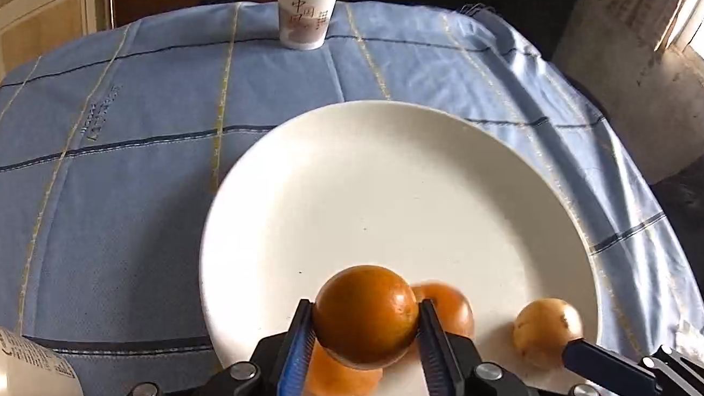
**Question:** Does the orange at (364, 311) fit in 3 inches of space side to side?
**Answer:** Yep.

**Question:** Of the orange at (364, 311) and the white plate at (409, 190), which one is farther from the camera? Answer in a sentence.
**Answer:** Given the white plate at (409, 190) and the orange at (364, 311), the farther one from the lens is the white plate.

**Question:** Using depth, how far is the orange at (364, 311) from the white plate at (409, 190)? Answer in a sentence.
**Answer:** The distance separating the orange at (364, 311) and the white plate at (409, 190) is roughly 5.9 inches.

